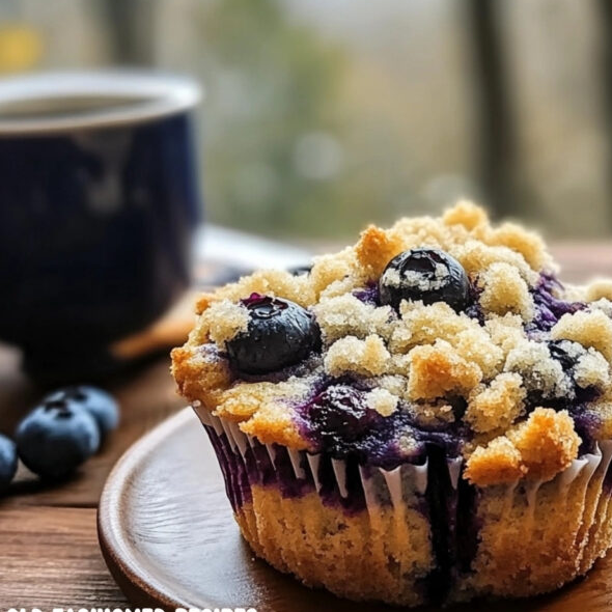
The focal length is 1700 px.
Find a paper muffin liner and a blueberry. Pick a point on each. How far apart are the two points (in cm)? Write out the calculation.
Paper muffin liner: at (406, 501), depth ~ 27.0 cm
Blueberry: at (273, 336), depth ~ 27.9 cm
Gap in the image plane ~ 3.4 cm
Depth gap = 27.9 - 27.0 = 0.9 cm
Total distance = sqrt(gap in the image plane**2 + depth gap**2) = sqrt(3.4**2 + 0.9**2) = 3.5 cm
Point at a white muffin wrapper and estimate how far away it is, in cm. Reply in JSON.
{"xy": [406, 475], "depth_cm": 26.8}
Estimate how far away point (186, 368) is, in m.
0.28
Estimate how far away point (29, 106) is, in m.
0.41
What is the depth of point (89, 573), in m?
0.30
